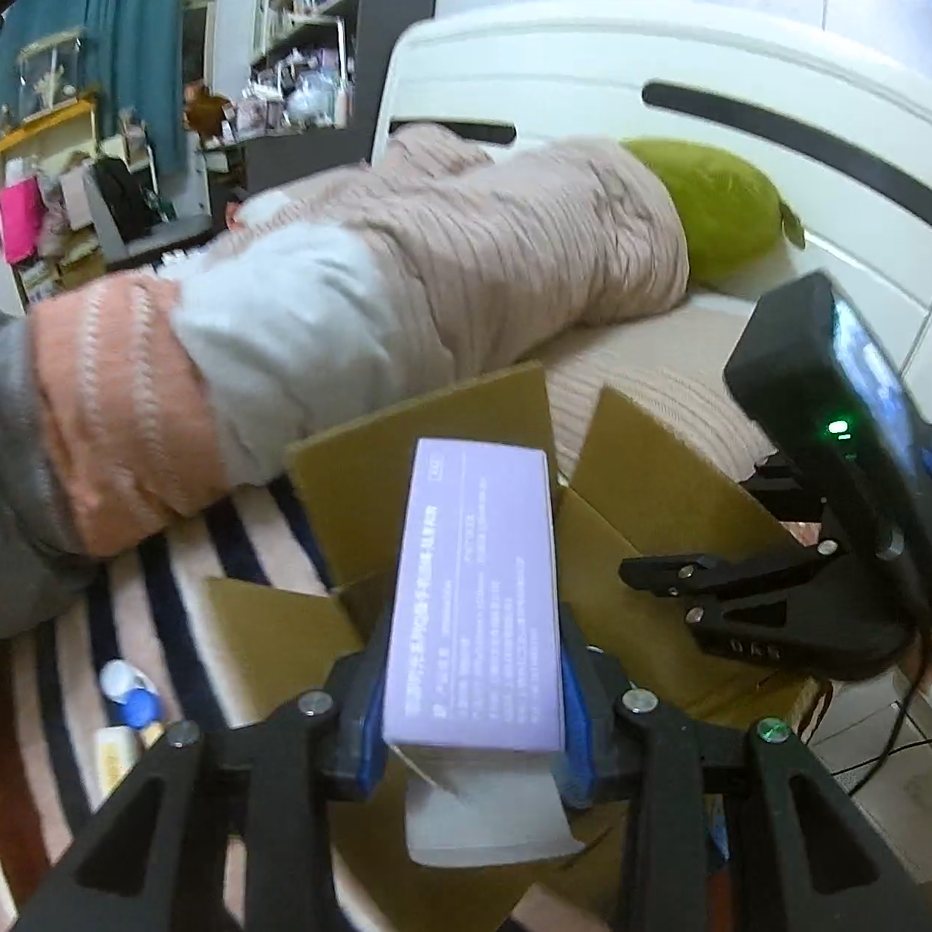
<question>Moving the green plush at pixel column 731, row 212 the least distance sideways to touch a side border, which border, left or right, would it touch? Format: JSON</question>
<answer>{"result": "right"}</answer>
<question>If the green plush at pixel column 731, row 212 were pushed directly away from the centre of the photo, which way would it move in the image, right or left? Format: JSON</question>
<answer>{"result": "right"}</answer>
